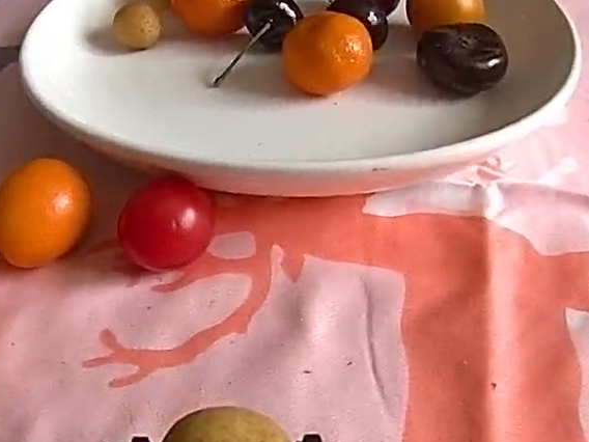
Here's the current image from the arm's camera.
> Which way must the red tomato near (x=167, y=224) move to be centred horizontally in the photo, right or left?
right
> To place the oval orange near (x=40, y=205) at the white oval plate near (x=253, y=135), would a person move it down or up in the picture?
up
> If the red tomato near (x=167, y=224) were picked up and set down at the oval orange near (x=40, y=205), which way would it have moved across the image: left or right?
left
